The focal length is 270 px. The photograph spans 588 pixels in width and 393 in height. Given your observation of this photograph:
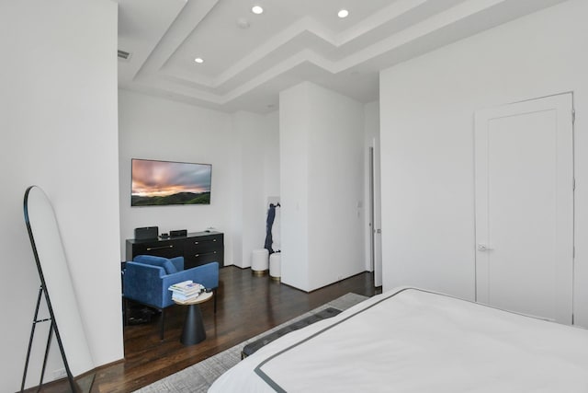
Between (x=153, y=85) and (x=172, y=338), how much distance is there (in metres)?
3.76

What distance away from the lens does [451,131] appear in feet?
9.85

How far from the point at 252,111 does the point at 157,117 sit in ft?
5.89

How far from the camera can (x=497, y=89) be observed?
2.70 meters

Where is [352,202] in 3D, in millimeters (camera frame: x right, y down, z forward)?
(1044, 115, 4816)

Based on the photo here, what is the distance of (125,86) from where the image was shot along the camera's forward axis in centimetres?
430

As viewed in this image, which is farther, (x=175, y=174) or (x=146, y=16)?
(x=175, y=174)

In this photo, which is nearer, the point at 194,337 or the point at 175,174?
the point at 194,337

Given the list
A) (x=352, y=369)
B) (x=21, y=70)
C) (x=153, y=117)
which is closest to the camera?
(x=352, y=369)

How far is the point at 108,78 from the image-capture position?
93.4 inches

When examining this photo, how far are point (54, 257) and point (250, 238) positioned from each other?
3695 millimetres

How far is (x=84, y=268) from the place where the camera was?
2.24 metres

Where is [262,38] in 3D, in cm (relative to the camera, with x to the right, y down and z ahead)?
(-40, -197, 336)

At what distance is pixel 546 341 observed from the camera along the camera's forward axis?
140cm

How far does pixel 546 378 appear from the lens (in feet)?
3.73

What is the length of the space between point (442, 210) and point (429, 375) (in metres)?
2.30

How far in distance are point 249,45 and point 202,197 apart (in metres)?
2.90

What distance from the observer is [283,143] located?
445 centimetres

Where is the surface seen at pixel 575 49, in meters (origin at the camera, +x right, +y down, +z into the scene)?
(2.40, -1.26, 2.30)

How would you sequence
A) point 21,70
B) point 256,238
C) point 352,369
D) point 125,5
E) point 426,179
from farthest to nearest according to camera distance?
point 256,238, point 426,179, point 125,5, point 21,70, point 352,369

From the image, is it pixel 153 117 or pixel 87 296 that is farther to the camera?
pixel 153 117

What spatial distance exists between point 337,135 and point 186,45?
2.55 metres

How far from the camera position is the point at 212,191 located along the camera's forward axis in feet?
18.0
